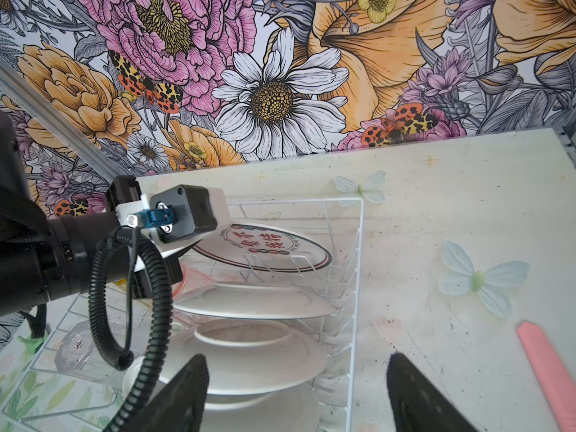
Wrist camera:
> How far back from the lens is the pink flat strip at (553,377)?
23.8 centimetres
> How far into the scene is the spot at pixel (433,58), counting from the camera?
41.6 centimetres
> Give the 3D distance separating the pink flat strip at (553,377) and the spot at pixel (310,121).
53.4 centimetres
> Who's farther from the camera here, the spot at pixel (310,121) or the spot at pixel (479,43)?
the spot at pixel (310,121)
> Which is closer to the camera if you compare the spot at pixel (349,155) and the spot at pixel (300,42)?
the spot at pixel (300,42)
> camera to the spot at pixel (280,200) distance pls
53.9 centimetres
> Camera-to-spot at pixel (342,148) range?
59.6 centimetres
